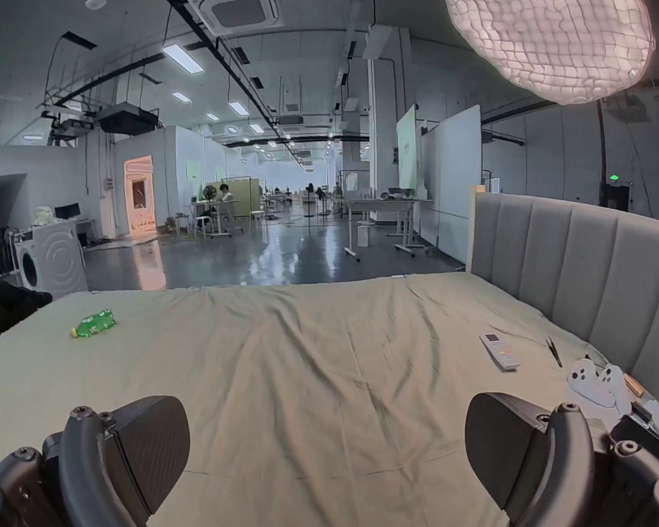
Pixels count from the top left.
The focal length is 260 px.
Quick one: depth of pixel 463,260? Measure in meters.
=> Maybe 2.725 m.
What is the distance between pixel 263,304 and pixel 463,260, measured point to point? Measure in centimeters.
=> Just about 256.8 cm.
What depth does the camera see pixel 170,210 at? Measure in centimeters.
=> That's 602.4 cm.
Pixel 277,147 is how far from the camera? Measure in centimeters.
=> 680.3 cm, roughly.
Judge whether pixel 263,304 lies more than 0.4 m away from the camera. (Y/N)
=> Y
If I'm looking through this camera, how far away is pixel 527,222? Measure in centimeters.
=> The depth is 68.7 cm.
